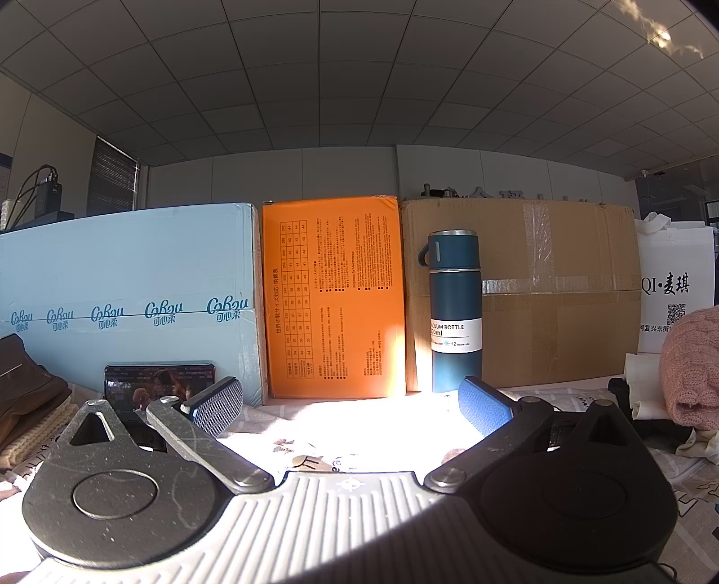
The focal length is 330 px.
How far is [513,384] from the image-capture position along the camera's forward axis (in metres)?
0.441

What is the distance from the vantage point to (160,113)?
2548 millimetres

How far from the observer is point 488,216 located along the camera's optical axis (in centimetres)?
43.7

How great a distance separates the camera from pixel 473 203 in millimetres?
442

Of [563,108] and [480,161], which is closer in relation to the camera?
[563,108]

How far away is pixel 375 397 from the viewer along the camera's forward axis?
0.456m

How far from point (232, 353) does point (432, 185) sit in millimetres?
4048

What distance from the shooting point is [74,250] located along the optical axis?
34.5 cm

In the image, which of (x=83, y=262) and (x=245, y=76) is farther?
(x=245, y=76)

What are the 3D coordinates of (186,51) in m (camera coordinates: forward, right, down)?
(1.737, -1.171, -1.808)

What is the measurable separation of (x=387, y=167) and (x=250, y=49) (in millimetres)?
2429

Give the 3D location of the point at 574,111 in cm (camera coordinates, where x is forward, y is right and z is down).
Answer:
(250.9, 241.1, -199.0)

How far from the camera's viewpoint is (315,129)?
3440 mm

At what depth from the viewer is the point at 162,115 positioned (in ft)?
8.467

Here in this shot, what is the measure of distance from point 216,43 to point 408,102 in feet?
6.240

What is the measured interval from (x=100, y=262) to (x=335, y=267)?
329mm

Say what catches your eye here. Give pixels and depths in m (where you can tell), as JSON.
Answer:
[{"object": "blue vacuum bottle", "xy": [454, 306], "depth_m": 0.376}, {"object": "cardboard box", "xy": [562, 292], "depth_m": 0.420}, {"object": "orange box", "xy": [333, 297], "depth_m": 0.459}, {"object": "pink knit", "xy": [692, 369]}, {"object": "white bag", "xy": [679, 288]}]

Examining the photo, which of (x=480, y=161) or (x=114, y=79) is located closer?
(x=114, y=79)
